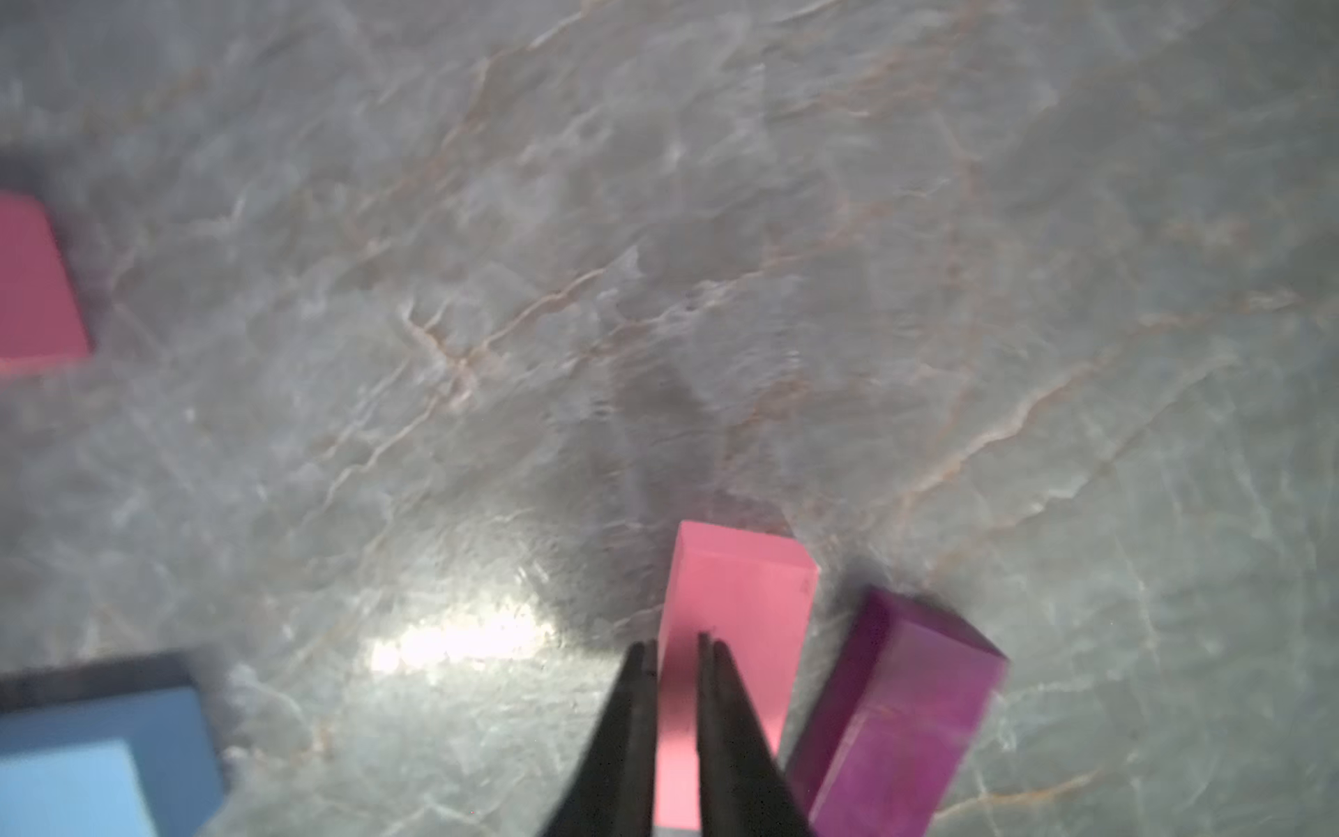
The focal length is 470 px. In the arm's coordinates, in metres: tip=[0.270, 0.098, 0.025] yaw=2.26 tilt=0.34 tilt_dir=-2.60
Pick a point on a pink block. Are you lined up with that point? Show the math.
Pink block: pixel (760, 594)
Going straight down, the gripper lands at: (673, 677)
Error right in the picture ≈ 0.017 m
Error up in the picture ≈ 0.017 m
Picture right, in the arm's axes = (cos(yaw), sin(yaw)) = (cos(2.26), sin(2.26)) = (-0.636, 0.772)
Picture up, in the arm's axes = (-sin(yaw), cos(yaw)) = (-0.772, -0.636)
Move = error right * picture right + error up * picture up = 0.017 * (-0.636, 0.772) + 0.017 * (-0.772, -0.636) = (-0.024, 0.002) m
Goal = tip + move = (0.270, 0.098) + (-0.024, 0.002) = (0.246, 0.100) m
Distance to move = sqrt((-0.024)^2 + 0.002^2) = 0.024 m
Lined up (within 0.02 m)? 0.024 >= 0.02, so no
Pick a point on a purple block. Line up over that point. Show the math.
Purple block: pixel (918, 672)
Going straight down, the gripper lands at: (673, 677)
Error right in the picture ≈ 0.054 m
Error up in the picture ≈ -0.003 m
Picture right, in the arm's axes = (cos(yaw), sin(yaw)) = (cos(2.26), sin(2.26)) = (-0.636, 0.772)
Picture up, in the arm's axes = (-sin(yaw), cos(yaw)) = (-0.772, -0.636)
Move = error right * picture right + error up * picture up = 0.054 * (-0.636, 0.772) + (-0.003) * (-0.772, -0.636) = (-0.032, 0.044) m
Goal = tip + move = (0.270, 0.098) + (-0.032, 0.044) = (0.238, 0.142) m
Distance to move = sqrt((-0.032)^2 + 0.044^2) = 0.054 m
Lined up before moving (within 0.02 m)? 0.054 >= 0.02, so no
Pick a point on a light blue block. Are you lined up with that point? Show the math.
Light blue block: pixel (155, 780)
Going straight down, the gripper lands at: (673, 677)
Error right in the picture ≈ -0.108 m
Error up in the picture ≈ -0.022 m
Picture right, in the arm's axes = (cos(yaw), sin(yaw)) = (cos(2.26), sin(2.26)) = (-0.636, 0.772)
Picture up, in the arm's axes = (-sin(yaw), cos(yaw)) = (-0.772, -0.636)
Move = error right * picture right + error up * picture up = -0.108 * (-0.636, 0.772) + (-0.022) * (-0.772, -0.636) = (0.086, -0.069) m
Goal = tip + move = (0.270, 0.098) + (0.086, -0.069) = (0.356, 0.029) m
Distance to move = sqrt(0.086^2 + (-0.069)^2) = 0.110 m
Lined up (within 0.02 m)? 0.110 >= 0.02, so no
